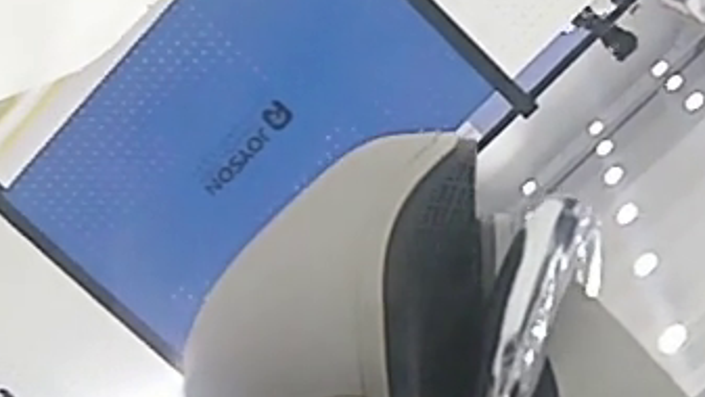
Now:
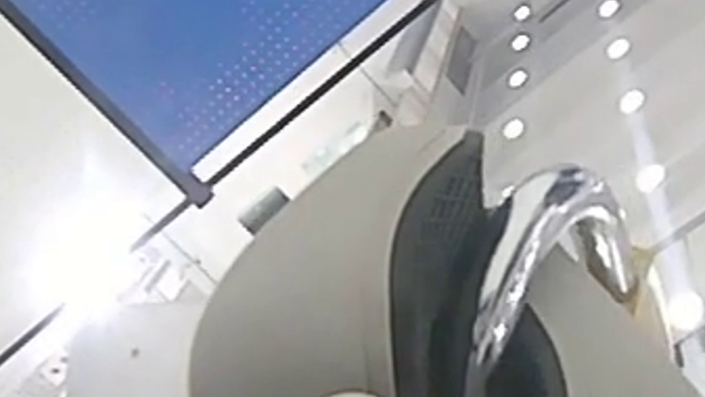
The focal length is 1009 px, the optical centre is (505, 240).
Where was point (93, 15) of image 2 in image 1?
[112, 229]
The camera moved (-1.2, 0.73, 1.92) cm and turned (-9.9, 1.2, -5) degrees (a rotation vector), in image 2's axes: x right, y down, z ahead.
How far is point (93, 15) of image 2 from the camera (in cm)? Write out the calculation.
Match in image 1: (112, 229)
Lens distortion: small
Corrected for the turn = (112, 229) rotated by (9.9, -1.2, 5) degrees = (90, 15)
Shift in x = 90 - 93 = -3 px, too small to triangulate
Depth ≈ 356.9 cm
